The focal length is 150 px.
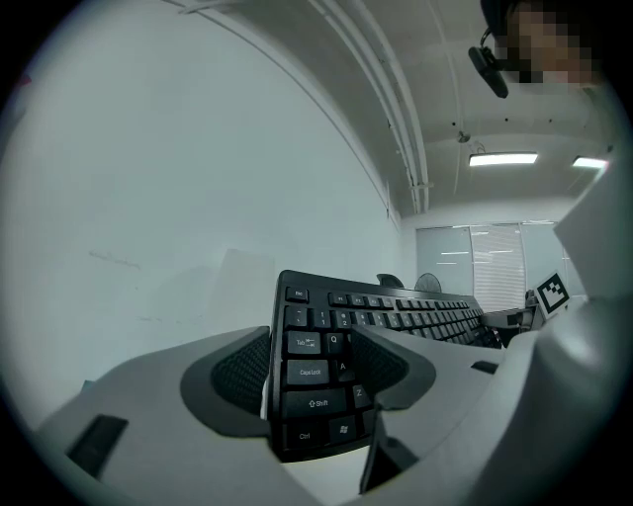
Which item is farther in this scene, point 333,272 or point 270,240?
point 333,272

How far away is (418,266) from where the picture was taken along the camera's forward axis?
266.2cm

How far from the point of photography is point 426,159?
92.23 inches

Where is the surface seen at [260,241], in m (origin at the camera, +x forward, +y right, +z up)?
(0.464, -0.182, 0.038)

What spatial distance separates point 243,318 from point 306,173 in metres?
0.640

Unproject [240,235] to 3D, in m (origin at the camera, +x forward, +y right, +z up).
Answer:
(0.413, -0.226, 0.052)

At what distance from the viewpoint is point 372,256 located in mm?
1317

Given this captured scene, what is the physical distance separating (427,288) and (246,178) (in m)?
2.964

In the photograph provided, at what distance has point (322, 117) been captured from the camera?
77.8 cm

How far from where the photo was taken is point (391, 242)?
2.020 m

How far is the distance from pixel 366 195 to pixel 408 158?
3.666 feet

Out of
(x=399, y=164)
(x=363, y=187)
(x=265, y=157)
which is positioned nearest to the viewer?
(x=265, y=157)

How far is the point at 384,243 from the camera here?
1.687 metres

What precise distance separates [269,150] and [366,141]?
65.82 inches

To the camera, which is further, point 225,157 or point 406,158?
point 406,158

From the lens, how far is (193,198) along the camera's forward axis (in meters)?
0.306

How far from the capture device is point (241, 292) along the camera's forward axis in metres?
0.269
